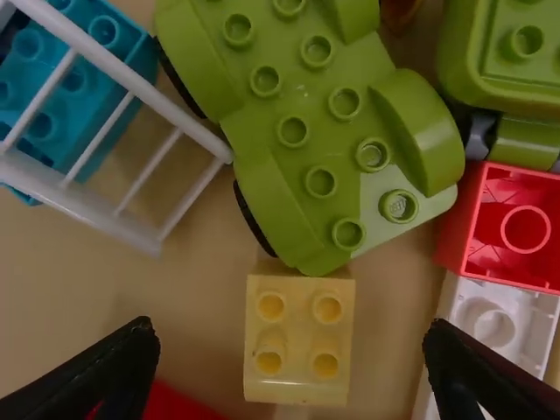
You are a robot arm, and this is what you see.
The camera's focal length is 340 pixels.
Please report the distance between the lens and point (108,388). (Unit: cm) about 7.1 centimeters
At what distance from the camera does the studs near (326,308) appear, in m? about 0.103 meters
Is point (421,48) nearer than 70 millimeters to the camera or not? no
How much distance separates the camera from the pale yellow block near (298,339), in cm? about 10.3 centimeters
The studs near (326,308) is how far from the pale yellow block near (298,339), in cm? about 1.3 centimeters
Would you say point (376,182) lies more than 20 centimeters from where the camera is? no
